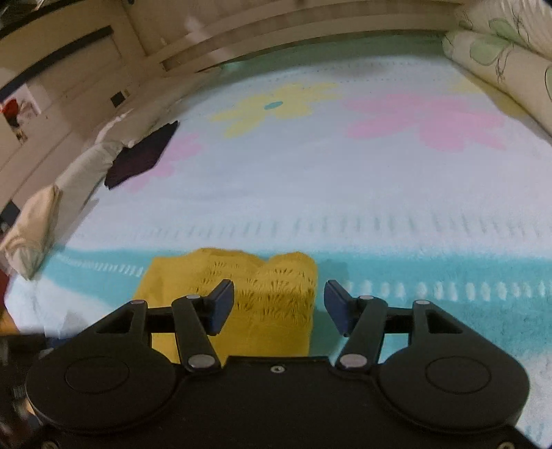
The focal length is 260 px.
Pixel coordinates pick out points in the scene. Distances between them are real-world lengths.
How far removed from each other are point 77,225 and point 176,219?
403mm

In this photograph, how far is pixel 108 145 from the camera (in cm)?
69.2

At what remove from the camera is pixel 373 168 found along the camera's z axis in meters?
0.32

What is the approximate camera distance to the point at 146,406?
3.8 cm

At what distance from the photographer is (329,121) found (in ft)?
1.42

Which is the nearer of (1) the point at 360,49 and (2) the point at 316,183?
(2) the point at 316,183

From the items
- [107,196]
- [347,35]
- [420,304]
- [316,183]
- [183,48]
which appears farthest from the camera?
[183,48]

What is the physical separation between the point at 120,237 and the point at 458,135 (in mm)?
593

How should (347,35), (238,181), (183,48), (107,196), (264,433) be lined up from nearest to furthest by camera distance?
(264,433), (238,181), (107,196), (347,35), (183,48)

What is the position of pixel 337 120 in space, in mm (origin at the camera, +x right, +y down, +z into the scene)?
(103, -201, 428)

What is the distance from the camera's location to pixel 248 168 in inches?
16.17

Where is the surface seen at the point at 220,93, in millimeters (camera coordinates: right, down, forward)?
(-203, -470, 778)

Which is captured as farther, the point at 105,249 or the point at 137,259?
the point at 105,249

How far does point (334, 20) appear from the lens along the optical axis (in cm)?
75.9

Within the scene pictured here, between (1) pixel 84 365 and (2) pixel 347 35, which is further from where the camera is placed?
(2) pixel 347 35

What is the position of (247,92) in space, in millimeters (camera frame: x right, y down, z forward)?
(-98, -418, 697)

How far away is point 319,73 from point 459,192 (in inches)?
22.54

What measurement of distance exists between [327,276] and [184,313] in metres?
0.17

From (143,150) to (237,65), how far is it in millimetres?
659

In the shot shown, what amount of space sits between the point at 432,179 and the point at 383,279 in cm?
15.1

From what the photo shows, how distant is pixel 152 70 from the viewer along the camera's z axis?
1.05m

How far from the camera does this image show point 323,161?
35.8 cm

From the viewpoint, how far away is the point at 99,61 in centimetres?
79.3
